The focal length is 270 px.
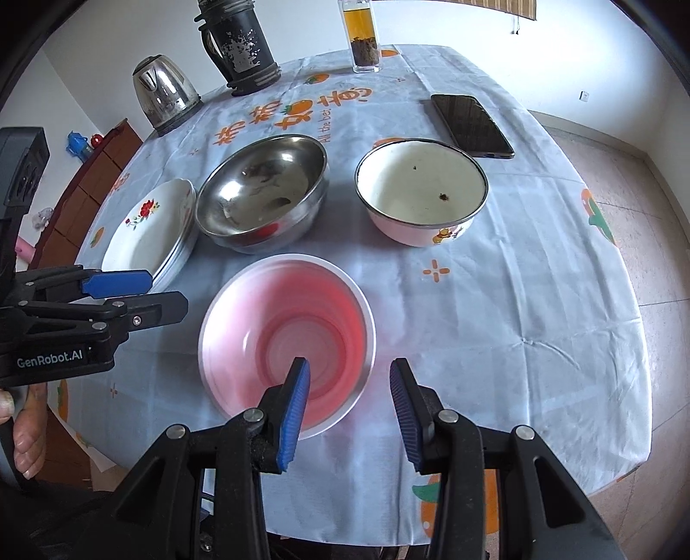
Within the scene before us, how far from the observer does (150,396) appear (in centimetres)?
20.3

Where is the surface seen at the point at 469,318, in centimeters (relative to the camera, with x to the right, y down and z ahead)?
(9.2, 1.6, 18.4)

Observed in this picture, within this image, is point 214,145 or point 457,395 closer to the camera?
point 457,395

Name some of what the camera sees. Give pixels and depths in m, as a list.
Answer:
- pink bowl [287, 351]: 0.198 m
- steel bowl [262, 192]: 0.240 m
- enamel bowl [421, 192]: 0.237 m

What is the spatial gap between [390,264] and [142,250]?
0.314m

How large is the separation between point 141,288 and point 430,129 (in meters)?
0.357

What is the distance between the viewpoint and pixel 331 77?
0.409 meters

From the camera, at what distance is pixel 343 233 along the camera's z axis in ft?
0.764

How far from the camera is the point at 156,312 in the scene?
0.122 meters

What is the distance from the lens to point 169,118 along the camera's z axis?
0.465 metres

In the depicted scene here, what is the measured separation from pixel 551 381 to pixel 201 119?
2.544 feet

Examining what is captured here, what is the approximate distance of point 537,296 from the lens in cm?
17.9

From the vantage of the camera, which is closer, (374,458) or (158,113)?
(374,458)

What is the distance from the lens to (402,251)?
8.51 inches

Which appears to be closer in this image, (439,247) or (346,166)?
(439,247)

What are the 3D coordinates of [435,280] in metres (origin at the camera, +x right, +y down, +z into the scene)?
(0.069, -0.013, 0.201)

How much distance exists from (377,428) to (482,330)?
0.342 ft

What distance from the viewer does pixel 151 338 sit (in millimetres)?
229
